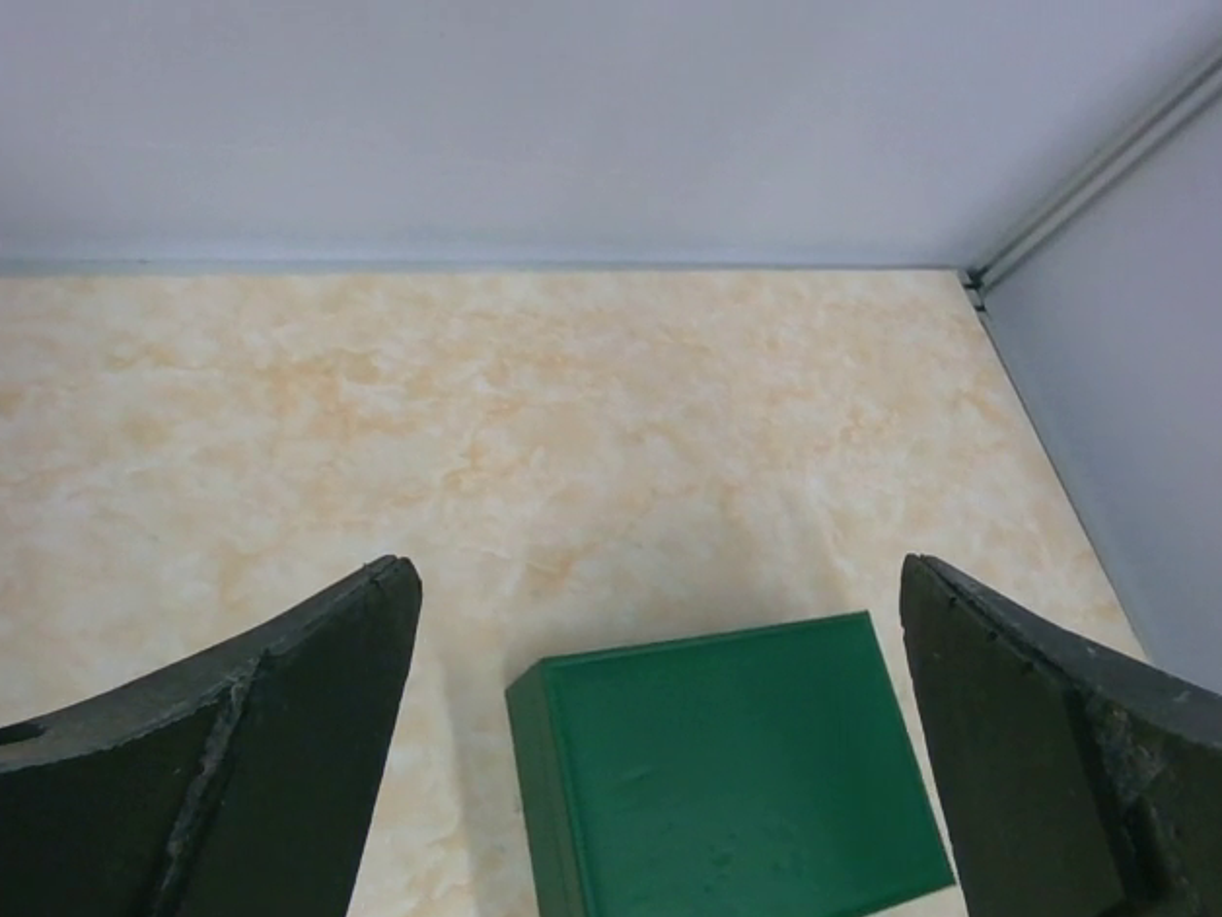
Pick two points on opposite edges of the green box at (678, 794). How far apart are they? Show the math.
Real size ≈ 23.7 cm
Endpoints: (525, 816), (914, 761)
Apparent size = sqrt((914 - 525)^2 + (816 - 761)^2) = 393 px
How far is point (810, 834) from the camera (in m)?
0.469
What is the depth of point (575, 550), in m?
0.593
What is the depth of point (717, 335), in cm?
73.6
